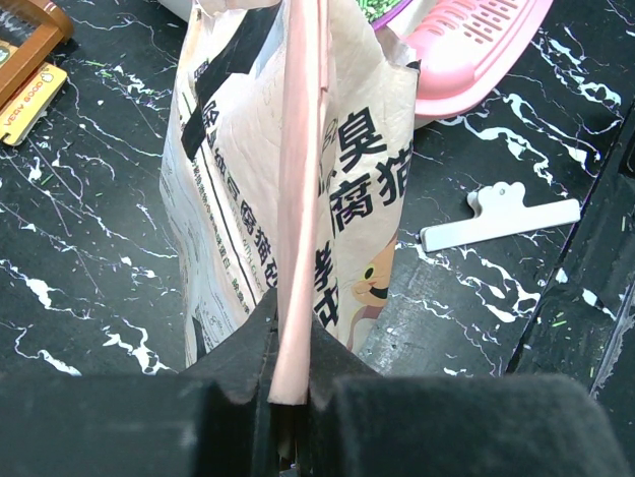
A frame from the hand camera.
Is the white clip seen at [502, 219] positioned to the left or right of the gripper in this frame?
Right.
what depth is the white clip seen at [502, 219] at
[inches]
14.8 in.
